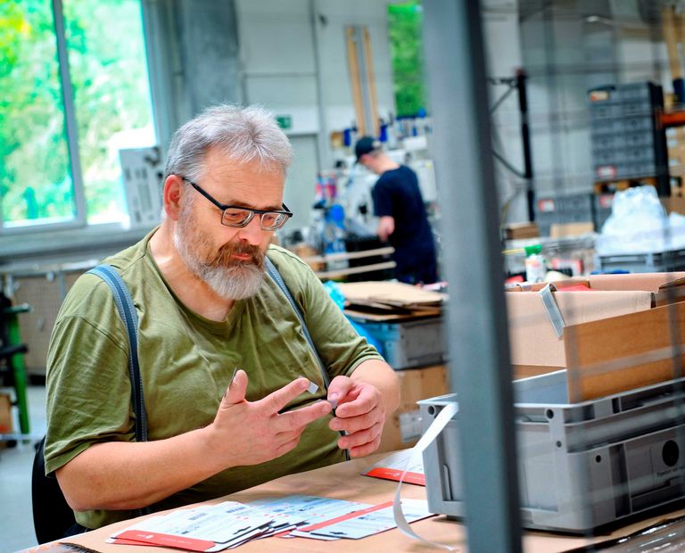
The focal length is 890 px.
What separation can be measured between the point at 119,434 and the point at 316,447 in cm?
42

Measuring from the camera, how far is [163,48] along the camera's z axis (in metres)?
9.55

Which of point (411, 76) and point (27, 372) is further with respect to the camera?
point (27, 372)

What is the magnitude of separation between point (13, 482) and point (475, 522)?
184 inches

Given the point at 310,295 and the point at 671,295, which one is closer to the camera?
the point at 671,295

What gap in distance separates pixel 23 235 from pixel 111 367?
751cm

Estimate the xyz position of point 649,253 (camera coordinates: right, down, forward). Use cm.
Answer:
(120, -9, 347)

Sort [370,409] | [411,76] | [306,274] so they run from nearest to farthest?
[411,76] → [370,409] → [306,274]

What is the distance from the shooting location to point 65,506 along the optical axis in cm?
170

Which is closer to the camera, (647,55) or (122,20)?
(647,55)

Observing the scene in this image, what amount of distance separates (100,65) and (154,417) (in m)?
8.20

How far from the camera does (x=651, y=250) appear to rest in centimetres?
346

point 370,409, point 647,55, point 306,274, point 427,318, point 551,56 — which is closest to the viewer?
point 551,56

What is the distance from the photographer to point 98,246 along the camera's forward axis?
8977mm

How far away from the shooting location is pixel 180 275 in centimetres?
183

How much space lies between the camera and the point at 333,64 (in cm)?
1034

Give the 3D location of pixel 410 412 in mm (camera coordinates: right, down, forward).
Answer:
(261, 520, 3393)

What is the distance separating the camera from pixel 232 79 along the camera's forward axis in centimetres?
926

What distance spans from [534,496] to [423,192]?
18.8 ft

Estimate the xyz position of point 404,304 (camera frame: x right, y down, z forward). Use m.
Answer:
(0.23, 0.11, 3.34)

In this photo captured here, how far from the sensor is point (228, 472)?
1698 millimetres

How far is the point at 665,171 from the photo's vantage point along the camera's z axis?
1430 millimetres

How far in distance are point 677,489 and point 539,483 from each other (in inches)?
10.1
